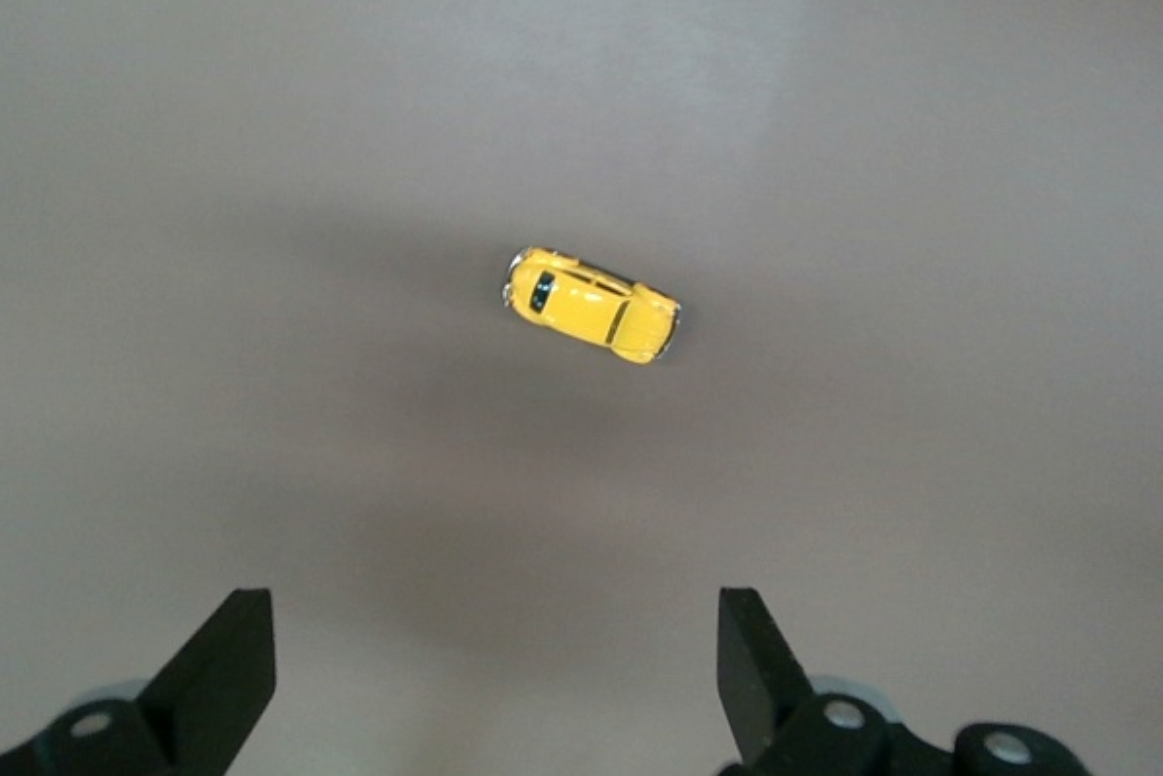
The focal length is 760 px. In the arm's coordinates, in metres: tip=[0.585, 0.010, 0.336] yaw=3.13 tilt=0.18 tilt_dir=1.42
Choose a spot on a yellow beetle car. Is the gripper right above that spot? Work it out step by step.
Yellow beetle car: pixel (560, 291)
Spot straight below the gripper: (540, 285)
Error right in the picture ≈ 0.012 m
Error up in the picture ≈ -0.003 m
Picture right, in the arm's axes = (cos(yaw), sin(yaw)) = (cos(3.13), sin(3.13)) = (-1.000, 0.012)
Picture up, in the arm's axes = (-sin(yaw), cos(yaw)) = (-0.012, -1.000)
Move = error right × picture right + error up × picture up = 0.012 × (-1.000, 0.012) + (-0.003) × (-0.012, -1.000) = (-0.012, 0.003) m
Goal = tip + move = (0.585, 0.010) + (-0.012, 0.003) = (0.573, 0.013) m
Distance to move = √((-0.012)² + 0.003²) = 0.012 m
Lined up (within 0.02 m)? 0.012 < 0.02, so yes
